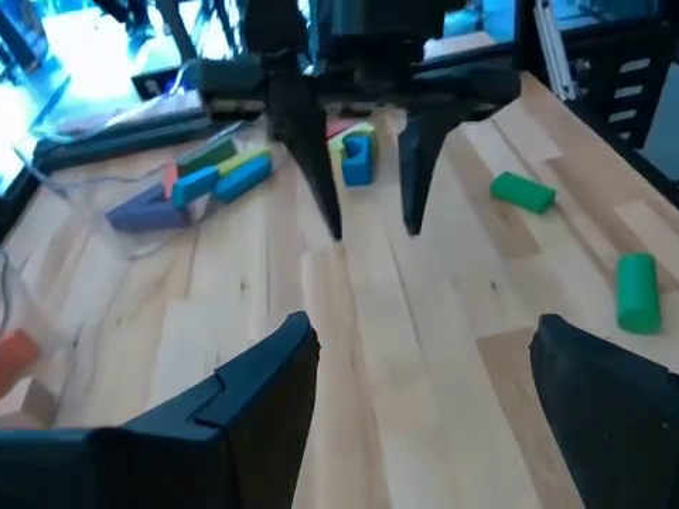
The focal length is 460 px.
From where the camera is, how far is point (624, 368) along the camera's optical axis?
0.072 meters

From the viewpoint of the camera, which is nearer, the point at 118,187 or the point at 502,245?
the point at 502,245

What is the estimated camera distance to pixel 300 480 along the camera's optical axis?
0.991 ft

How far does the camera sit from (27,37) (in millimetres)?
3620

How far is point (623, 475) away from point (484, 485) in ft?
0.781

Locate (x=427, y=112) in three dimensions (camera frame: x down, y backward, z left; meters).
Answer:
(-0.082, -0.263, -0.052)

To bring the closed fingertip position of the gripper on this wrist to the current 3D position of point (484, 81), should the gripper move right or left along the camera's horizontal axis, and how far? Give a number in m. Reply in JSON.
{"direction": "right", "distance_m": 0.064}

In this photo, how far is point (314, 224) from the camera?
495 mm

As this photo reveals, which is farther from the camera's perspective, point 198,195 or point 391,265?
point 198,195

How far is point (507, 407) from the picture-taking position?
0.307 m

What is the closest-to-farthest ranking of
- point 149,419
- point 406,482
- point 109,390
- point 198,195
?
point 149,419 < point 406,482 < point 109,390 < point 198,195

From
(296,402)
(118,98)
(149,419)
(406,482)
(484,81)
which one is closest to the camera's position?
(149,419)

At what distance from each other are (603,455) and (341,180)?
488 mm

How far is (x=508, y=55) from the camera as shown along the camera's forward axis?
0.665m

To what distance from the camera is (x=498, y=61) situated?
663 millimetres

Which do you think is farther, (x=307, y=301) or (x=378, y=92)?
(x=307, y=301)

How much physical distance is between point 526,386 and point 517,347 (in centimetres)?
3.4

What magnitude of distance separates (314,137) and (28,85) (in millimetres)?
4281

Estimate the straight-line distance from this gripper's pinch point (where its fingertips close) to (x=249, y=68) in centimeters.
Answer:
19.0

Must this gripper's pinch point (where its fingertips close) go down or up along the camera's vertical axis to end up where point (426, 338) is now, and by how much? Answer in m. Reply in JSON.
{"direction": "down", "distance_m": 0.047}

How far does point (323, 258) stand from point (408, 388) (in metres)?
0.167

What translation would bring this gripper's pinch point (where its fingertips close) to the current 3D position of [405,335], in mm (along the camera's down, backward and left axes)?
(46, -260, -34)

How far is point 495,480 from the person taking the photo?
27.5 centimetres

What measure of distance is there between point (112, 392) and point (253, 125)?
0.406 m

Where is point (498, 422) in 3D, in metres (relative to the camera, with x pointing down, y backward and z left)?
(0.114, -0.301, -0.108)

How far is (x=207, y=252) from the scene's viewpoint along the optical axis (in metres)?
0.496

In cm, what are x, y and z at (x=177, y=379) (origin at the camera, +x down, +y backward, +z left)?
(10.2, -38.3, 13.1)
